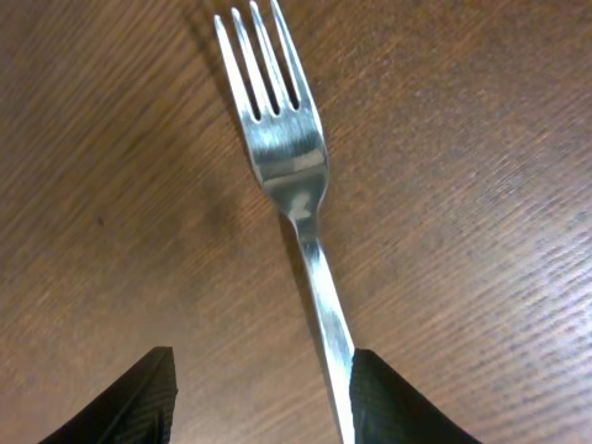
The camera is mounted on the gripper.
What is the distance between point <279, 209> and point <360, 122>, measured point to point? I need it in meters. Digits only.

0.041

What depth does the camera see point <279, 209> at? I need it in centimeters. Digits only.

14.5

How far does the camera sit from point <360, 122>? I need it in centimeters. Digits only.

13.7

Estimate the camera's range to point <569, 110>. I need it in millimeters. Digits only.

131

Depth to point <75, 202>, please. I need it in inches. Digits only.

6.0

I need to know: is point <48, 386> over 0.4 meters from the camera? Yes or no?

No

